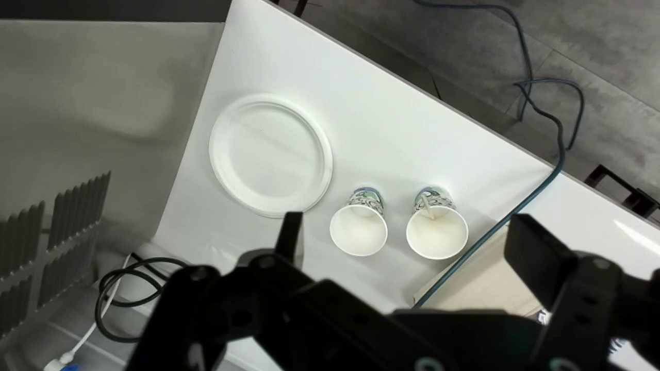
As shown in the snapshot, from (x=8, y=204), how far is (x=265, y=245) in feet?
1.38

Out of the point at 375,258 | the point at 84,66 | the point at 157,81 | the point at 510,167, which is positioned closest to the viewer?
the point at 84,66

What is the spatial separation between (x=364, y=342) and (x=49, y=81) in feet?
1.29

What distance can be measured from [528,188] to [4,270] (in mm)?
697

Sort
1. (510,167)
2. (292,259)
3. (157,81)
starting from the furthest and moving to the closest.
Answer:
(510,167) → (157,81) → (292,259)

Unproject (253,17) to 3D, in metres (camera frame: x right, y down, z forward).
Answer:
(-0.119, -0.256, 0.569)

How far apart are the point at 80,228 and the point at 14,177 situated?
0.534 feet

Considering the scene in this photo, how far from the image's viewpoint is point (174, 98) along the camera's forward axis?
1.803ft

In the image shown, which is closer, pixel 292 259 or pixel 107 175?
pixel 292 259

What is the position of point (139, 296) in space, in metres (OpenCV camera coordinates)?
(-0.376, 0.213, 0.736)

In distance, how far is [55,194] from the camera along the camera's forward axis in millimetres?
423

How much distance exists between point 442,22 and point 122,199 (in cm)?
111.3

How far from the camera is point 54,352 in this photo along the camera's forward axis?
599 mm

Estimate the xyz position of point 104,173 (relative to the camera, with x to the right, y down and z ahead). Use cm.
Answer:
(-29.4, -1.7, 48.7)

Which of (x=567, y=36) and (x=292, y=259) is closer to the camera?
(x=292, y=259)

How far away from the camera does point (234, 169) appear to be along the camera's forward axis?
678 mm

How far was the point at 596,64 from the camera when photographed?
3.980ft

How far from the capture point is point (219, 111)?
2.094 feet

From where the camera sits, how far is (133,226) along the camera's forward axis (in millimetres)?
642

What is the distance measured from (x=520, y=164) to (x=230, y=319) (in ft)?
1.89

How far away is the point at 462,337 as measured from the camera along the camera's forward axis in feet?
0.29

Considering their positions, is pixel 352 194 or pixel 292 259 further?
pixel 352 194

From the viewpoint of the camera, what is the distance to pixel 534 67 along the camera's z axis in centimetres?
125.0
